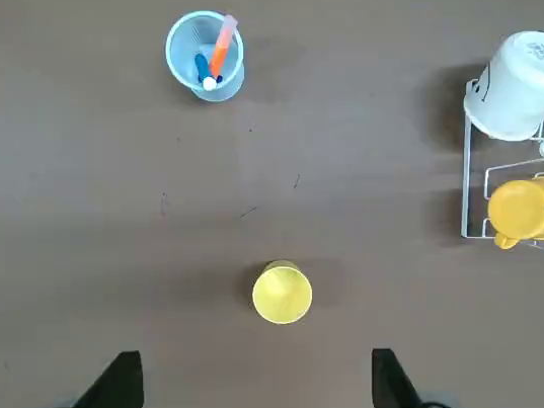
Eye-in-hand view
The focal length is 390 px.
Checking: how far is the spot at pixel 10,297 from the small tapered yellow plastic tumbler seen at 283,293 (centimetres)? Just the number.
41.3

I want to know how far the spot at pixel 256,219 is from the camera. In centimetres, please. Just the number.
57.4

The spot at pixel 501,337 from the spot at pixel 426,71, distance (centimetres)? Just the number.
41.6

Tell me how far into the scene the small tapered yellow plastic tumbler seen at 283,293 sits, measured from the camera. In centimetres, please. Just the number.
52.7

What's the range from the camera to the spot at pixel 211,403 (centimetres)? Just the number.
60.2

